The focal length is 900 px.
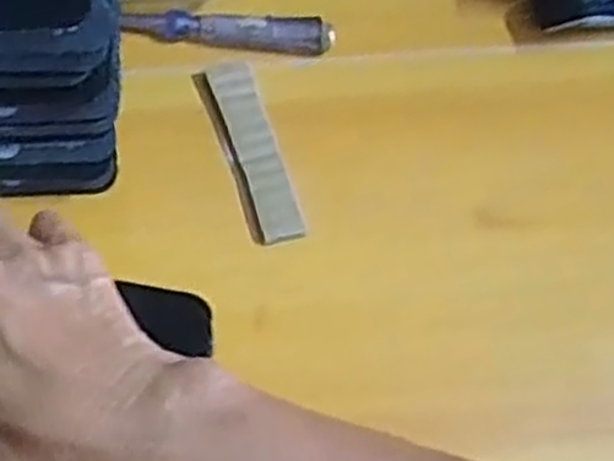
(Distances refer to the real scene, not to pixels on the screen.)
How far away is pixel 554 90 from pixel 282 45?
0.123 metres

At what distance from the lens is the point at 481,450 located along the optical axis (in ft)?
1.192

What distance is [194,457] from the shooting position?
0.838 feet

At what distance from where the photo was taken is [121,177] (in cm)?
37.6

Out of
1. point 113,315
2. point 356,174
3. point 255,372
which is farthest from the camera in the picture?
point 356,174

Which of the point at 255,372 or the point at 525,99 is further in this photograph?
the point at 525,99

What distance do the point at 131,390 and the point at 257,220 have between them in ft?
0.397

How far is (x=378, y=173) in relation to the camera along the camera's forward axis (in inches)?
15.41

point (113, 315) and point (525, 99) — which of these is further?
point (525, 99)

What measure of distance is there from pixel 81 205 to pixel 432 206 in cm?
14.9

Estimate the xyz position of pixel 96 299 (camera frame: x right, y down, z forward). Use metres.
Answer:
(-0.070, 0.023, 0.294)

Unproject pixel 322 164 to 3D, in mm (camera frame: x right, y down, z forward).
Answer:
(6, -28, 386)

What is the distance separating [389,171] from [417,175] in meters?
0.013

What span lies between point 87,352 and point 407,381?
0.464 feet

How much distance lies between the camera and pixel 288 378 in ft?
1.157

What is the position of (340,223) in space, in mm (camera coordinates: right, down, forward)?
(13, -3, 380)

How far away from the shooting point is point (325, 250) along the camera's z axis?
37.5cm

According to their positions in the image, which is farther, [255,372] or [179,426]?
[255,372]

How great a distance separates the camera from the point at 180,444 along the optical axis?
10.12 inches

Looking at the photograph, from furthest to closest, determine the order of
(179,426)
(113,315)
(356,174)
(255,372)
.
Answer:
(356,174), (255,372), (113,315), (179,426)

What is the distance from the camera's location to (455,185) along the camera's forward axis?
402 mm

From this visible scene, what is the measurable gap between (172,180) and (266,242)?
1.94 inches

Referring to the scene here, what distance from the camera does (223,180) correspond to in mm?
384
